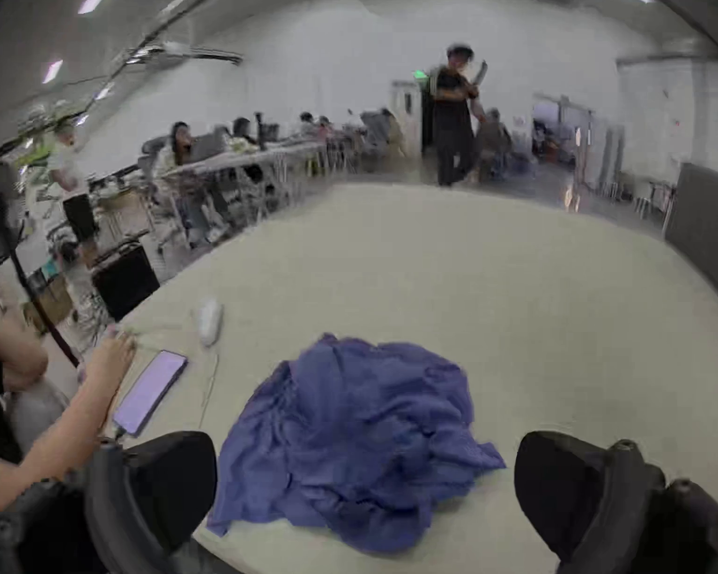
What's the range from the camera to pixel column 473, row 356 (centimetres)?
~37.0 cm
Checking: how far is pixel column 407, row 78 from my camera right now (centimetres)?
~516.7 cm
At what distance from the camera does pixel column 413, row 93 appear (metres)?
~5.341 m
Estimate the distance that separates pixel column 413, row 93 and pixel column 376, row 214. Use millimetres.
~6428 mm
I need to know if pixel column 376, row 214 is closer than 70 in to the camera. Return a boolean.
true
